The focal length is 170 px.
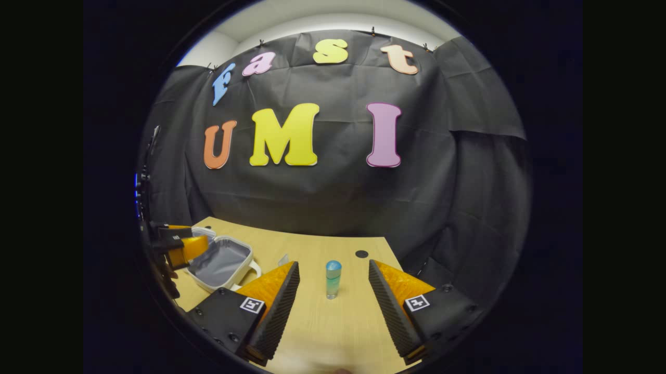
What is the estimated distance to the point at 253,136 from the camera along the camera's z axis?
2.410 ft

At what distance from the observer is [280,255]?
0.591 m

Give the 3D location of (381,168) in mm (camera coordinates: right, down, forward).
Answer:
(213, -117, 726)

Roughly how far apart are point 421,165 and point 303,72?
0.833 m

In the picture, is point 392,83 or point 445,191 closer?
point 392,83

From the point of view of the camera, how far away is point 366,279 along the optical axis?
1.560ft

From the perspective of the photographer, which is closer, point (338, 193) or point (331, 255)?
point (331, 255)

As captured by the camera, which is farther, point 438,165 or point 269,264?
point 438,165

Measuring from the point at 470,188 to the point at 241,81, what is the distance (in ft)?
5.027

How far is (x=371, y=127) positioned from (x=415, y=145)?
0.805 ft

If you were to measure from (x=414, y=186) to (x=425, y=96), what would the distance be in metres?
0.584

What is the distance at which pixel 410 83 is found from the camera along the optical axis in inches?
24.46

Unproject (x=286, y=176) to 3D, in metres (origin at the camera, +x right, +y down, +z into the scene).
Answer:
(-0.222, -0.074, 0.736)

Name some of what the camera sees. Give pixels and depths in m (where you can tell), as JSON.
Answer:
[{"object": "bench", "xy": [322, 321]}, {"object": "slim bottle", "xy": [333, 278], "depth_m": 0.350}]

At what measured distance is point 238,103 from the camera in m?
0.709

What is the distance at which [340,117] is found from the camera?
0.680 metres

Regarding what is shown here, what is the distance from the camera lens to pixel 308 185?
2.431 ft

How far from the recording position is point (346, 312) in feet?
1.054
